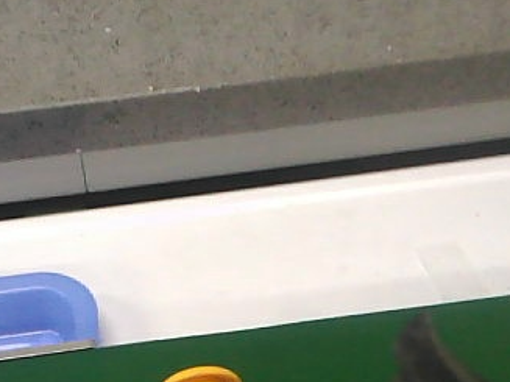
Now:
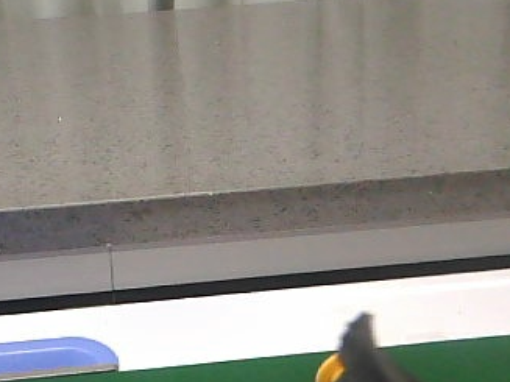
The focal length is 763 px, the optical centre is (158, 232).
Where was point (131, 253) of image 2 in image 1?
[105, 155]
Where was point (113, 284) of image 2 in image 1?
[86, 187]
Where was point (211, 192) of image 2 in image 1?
[197, 86]
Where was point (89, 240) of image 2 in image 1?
[55, 145]
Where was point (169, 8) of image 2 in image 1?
out of view
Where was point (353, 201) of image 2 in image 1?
[366, 90]
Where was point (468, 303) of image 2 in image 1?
[489, 201]
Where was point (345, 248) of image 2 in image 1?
[352, 139]
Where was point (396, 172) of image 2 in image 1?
[420, 52]
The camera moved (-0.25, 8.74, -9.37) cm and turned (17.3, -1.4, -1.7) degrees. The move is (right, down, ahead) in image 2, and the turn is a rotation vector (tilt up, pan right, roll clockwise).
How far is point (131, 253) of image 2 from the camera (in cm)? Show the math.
Same point in image 1: (105, 155)
Lens distortion: small
With the camera's turn undone = (105, 155) rotated by (-17.3, 1.4, 1.7) degrees = (122, 386)
Disparity in y = 386 − 253 = 133 px
Pixels from centre = 386 − 232 = 154 px
Depth = (focal length × move down − pixels from centre × move ahead) ÷ disparity = (763 × 8.74 − 154 × (-9.37)) ÷ 133 = (6668.62 − (-1442.98)) ÷ 133 = 8111.6 ÷ 133 = 61.0 cm
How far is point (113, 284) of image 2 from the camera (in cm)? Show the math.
Same point in image 1: (86, 187)
Lens distortion: small
With the camera's turn undone = (86, 187) rotated by (-17.3, 1.4, 1.7) degrees = (101, 419)
Disparity in y = 419 − 284 = 135 px
Pixels from centre = 419 − 232 = 187 px
Depth = (focal length × move down − pixels from centre × move ahead) ÷ disparity = (763 × 8.74 − 187 × (-9.37)) ÷ 135 = (6668.62 − (-1752.19)) ÷ 135 = 8420.81 ÷ 135 = 62.4 cm
